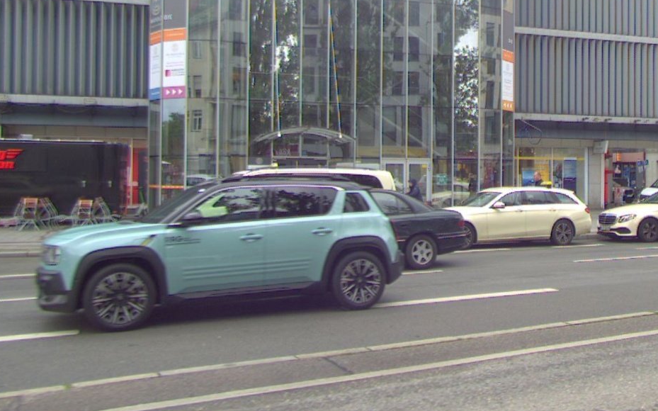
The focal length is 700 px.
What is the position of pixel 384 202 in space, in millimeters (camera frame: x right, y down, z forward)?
(706, -38, 8616)

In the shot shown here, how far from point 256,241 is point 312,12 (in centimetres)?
2184

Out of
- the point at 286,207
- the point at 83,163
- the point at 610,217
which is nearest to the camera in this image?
the point at 286,207

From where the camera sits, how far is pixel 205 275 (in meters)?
7.86

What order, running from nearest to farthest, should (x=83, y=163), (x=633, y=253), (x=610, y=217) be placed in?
(x=633, y=253) → (x=610, y=217) → (x=83, y=163)

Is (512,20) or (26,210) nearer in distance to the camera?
(26,210)

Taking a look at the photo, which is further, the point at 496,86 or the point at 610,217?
the point at 496,86

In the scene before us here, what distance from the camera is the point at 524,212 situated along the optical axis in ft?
55.3

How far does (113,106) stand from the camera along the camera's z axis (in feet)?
97.8

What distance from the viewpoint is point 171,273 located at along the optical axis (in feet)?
25.3

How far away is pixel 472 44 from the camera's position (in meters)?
25.6

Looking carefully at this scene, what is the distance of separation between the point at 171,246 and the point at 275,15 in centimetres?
2309

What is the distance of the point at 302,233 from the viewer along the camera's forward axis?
321 inches

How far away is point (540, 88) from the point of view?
32452 mm

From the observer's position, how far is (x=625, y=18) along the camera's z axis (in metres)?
33.7

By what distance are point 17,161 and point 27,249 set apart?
8.29 m

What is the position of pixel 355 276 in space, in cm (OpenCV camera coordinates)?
(34, 80, 839)

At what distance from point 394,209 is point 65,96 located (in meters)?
23.2

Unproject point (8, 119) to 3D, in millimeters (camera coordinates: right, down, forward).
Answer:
(-12401, -3315, 29237)

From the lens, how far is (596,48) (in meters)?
32.7

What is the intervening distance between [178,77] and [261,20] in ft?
23.7

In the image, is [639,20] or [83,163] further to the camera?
[639,20]

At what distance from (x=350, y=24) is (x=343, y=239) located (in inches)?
718
